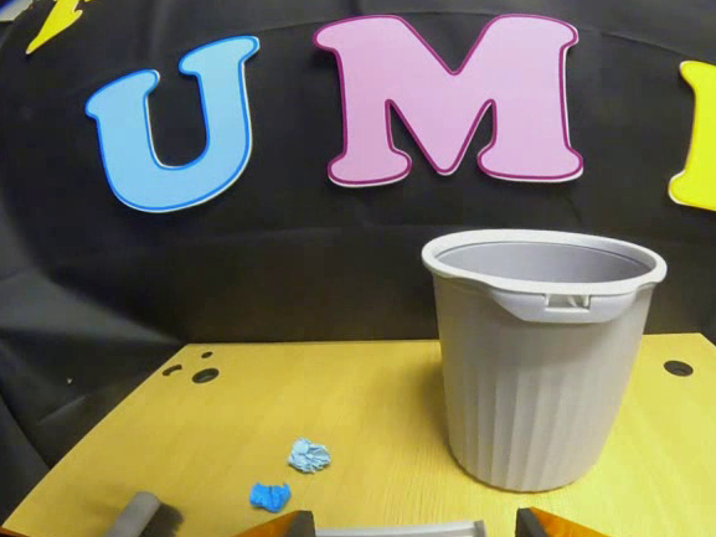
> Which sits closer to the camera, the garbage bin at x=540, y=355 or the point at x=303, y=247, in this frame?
The garbage bin at x=540, y=355
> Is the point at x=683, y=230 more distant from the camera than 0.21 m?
Yes
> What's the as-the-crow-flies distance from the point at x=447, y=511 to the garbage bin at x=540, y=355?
~20.3 cm
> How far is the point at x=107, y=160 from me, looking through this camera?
~58.8 cm
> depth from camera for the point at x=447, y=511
~29.9 cm
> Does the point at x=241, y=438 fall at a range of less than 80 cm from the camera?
Yes
